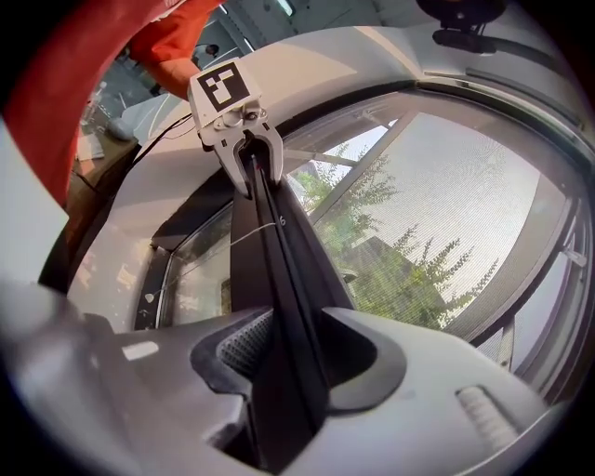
Compared with pixel x=244, y=145, pixel x=345, y=162 is farther from the lens by thirty centimetres.
Ranking pixel x=178, y=154 and pixel x=367, y=114 by depth, the farther comes out as pixel x=367, y=114.
The distance from the camera to pixel x=194, y=247 minus the distance to pixel x=392, y=256 comes out to seventeen centimetres.
The distance from pixel x=178, y=154 to pixel x=392, y=256 is seventy-two centimetres.
The camera's distance to pixel x=358, y=211 comes out to fifty-two centimetres.
